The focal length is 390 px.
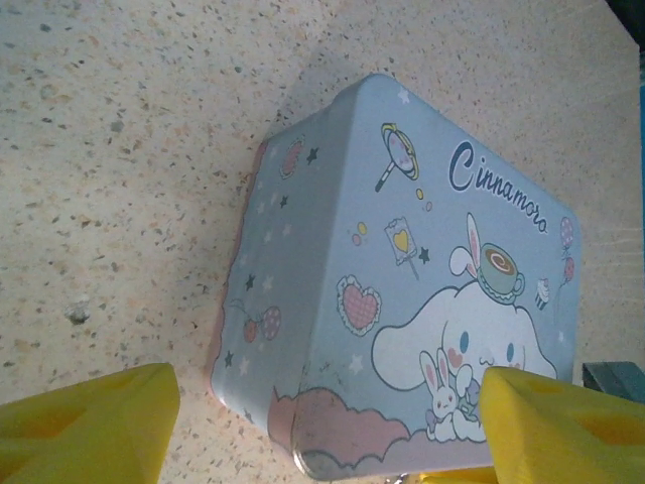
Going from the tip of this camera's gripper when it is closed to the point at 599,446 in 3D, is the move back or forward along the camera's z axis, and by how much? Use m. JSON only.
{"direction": "back", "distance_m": 0.035}

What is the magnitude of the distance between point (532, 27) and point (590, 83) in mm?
137

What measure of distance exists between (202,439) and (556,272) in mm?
187

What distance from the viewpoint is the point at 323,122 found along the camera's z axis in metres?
0.139

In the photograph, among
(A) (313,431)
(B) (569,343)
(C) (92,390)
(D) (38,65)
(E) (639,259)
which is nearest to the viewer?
(C) (92,390)

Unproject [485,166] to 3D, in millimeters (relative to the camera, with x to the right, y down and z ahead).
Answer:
(69, -32, 165)

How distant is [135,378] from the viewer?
0.080 metres

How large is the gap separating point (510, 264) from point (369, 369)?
0.299 feet

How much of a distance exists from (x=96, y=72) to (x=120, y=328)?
0.321 feet

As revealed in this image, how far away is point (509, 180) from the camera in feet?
0.580

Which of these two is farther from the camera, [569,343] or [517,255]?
[569,343]

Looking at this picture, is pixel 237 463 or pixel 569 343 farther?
pixel 569 343

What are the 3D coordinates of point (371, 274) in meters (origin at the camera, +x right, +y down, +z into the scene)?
(0.015, 0.010, 0.124)

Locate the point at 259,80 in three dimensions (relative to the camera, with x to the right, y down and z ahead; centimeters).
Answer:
(-3.1, -7.8, 19.0)

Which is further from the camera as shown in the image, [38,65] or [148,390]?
[38,65]

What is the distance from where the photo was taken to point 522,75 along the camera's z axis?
35.2 cm

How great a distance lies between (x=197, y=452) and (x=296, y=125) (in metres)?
0.141

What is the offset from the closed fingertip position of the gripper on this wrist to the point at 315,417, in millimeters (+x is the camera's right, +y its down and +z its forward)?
(-3, 15, 15)

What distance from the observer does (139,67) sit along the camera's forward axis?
0.516 feet

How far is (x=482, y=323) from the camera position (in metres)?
0.158

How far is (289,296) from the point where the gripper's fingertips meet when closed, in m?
0.038

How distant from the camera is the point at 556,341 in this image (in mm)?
195

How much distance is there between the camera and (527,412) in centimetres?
7.3

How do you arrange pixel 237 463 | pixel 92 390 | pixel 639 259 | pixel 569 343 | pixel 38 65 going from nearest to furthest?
pixel 92 390 < pixel 38 65 < pixel 237 463 < pixel 569 343 < pixel 639 259

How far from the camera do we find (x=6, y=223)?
12.9 cm

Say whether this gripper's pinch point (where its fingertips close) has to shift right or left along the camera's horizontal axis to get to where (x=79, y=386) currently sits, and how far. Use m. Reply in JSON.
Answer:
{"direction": "left", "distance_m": 0.049}

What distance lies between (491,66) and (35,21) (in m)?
0.310
